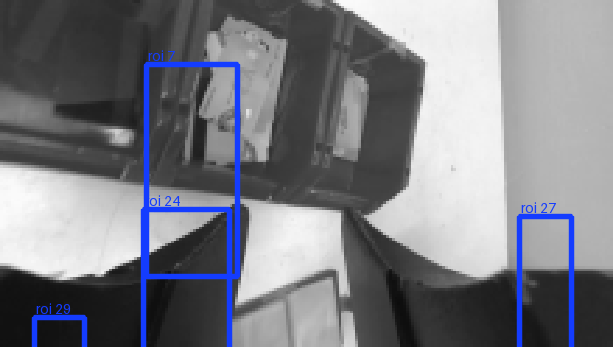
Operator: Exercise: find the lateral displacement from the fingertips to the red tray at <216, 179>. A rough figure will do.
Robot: From here, 0.07 metres to the left.
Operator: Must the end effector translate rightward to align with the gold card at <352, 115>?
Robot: Yep.
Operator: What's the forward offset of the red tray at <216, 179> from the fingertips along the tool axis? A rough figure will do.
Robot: 0.07 metres from the fingertips.
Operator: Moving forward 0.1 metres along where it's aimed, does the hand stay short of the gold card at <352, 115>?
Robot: Yep.
